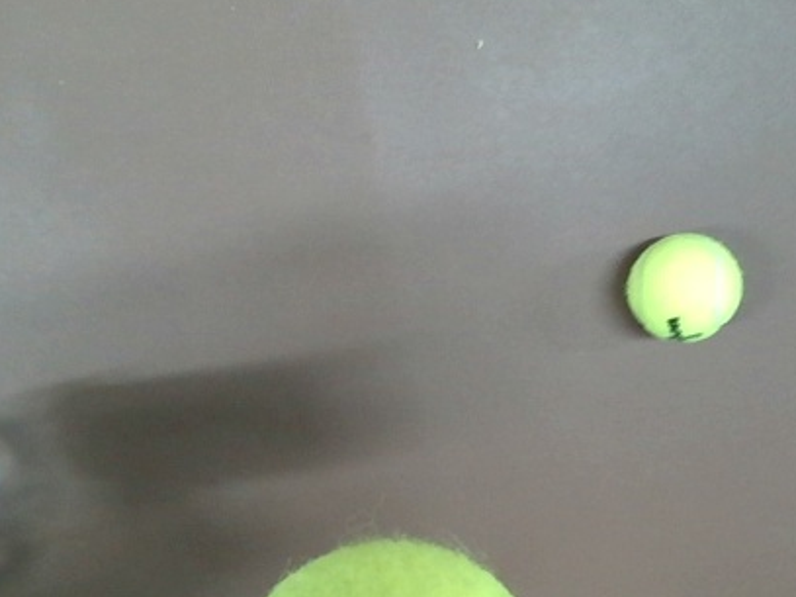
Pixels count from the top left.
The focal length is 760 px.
the yellow-green tennis ball at (x=683, y=286) width (real) - 7 cm
the yellow-green tennis ball at (x=683, y=286) depth (from camera) - 45 cm
